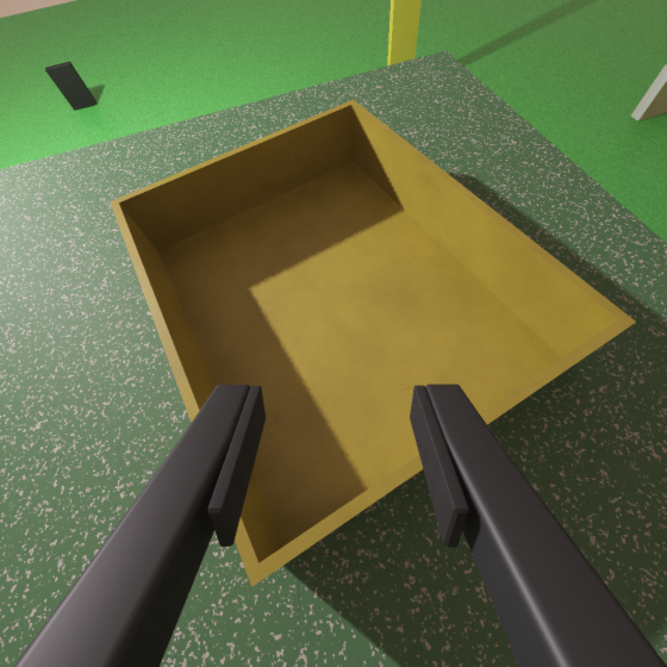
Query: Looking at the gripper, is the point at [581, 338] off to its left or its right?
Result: Right
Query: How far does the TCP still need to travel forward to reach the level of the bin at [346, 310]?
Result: 0.182 m
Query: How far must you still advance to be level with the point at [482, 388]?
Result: 0.119 m
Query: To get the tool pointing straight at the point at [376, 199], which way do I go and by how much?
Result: Right 0.040 m, then up 0.006 m
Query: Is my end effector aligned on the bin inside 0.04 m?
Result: No
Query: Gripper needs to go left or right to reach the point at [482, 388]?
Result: Right
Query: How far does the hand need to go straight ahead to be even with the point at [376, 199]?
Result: 0.290 m
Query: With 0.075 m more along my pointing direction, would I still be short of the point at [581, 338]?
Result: Yes
